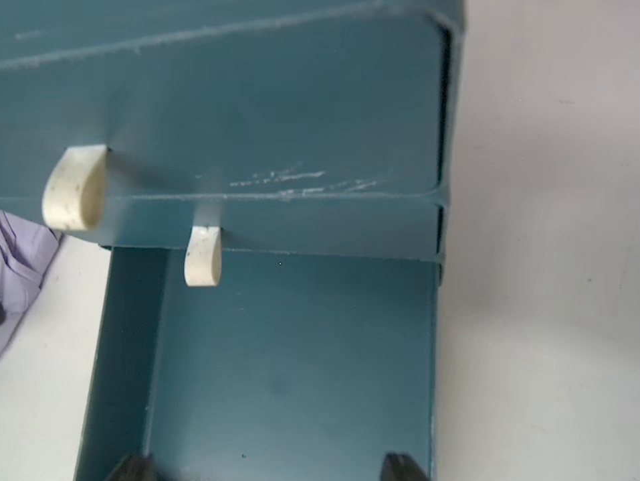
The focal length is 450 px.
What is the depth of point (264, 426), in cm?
26.8
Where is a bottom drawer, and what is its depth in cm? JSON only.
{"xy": [265, 380], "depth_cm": 27.4}
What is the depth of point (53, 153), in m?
0.129
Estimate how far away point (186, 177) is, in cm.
13.6
